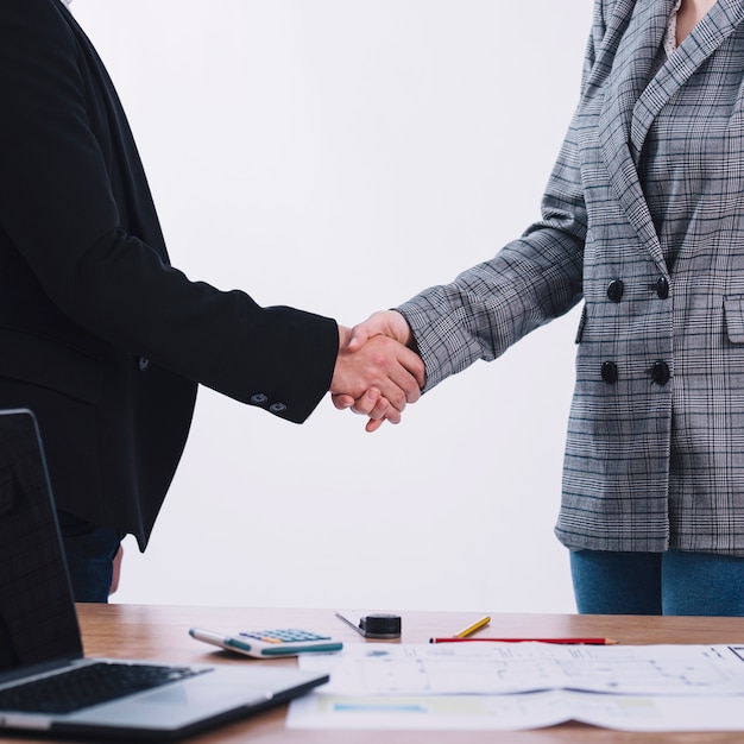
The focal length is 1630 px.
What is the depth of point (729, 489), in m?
1.848
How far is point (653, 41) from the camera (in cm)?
199.1
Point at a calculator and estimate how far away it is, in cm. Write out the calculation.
Pixel: (270, 642)
Edge pixels: (189, 634), (342, 645)
Size in pixels = sqrt((342 - 189)^2 + (645 - 634)^2) = 153 px
True size: about 13.8 cm
Distance = focal length * true size / size in pixels = 1630 * 13.8 / 153 = 147.0 cm
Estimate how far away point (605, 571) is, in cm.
193.4
